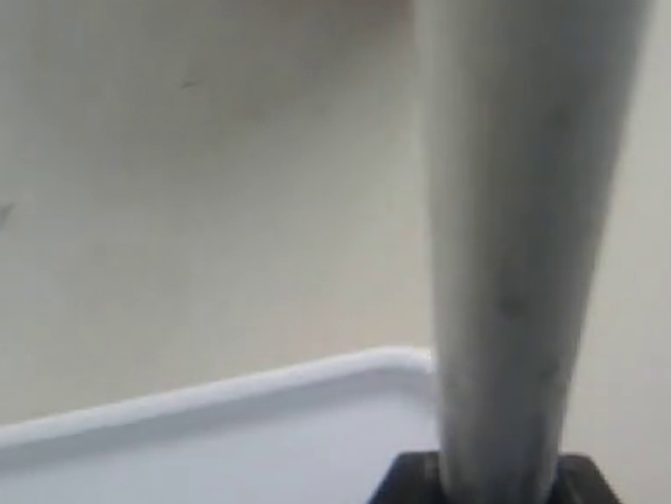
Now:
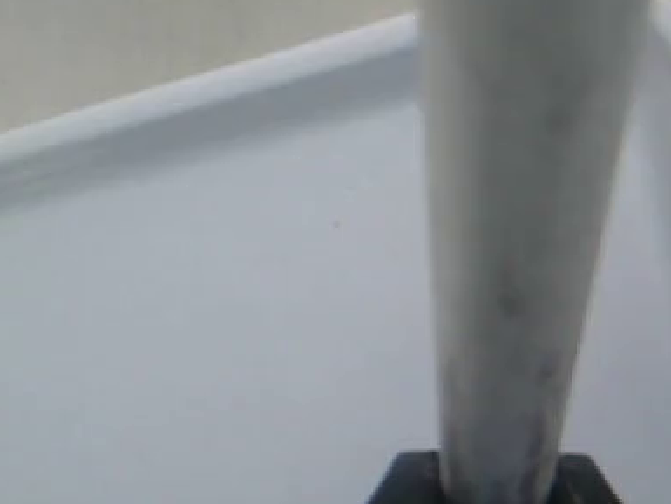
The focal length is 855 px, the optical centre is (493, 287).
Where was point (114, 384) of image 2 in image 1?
out of view
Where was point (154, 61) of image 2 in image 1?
[74, 382]
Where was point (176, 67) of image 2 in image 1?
[92, 387]
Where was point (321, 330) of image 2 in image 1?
out of view
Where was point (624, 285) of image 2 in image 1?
out of view
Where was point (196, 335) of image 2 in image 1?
out of view
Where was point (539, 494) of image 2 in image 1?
on the gripper
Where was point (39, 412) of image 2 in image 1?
out of view
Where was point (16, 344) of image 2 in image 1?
out of view
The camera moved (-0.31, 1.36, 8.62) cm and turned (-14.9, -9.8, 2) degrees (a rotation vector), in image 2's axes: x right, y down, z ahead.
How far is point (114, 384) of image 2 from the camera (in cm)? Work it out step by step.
In image 1: out of view, so can't triangulate
Depth ≈ 24.3 cm
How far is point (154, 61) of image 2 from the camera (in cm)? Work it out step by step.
In image 1: (74, 382)
Lens distortion: small
With the camera's turn undone = (74, 382) rotated by (14.9, 9.8, -2) degrees = (242, 170)
Disparity in y = 170 - 61 = 109 px
Pixels from centre = 170 - 287 = -117 px
Depth = (focal length × move down - pixels from centre × move ahead) / disparity = (855 × 1.36 - (-117) × 8.62) / 109 = (1162.8 - (-1008.54)) / 109 = 2171.34 / 109 = 19.9 cm
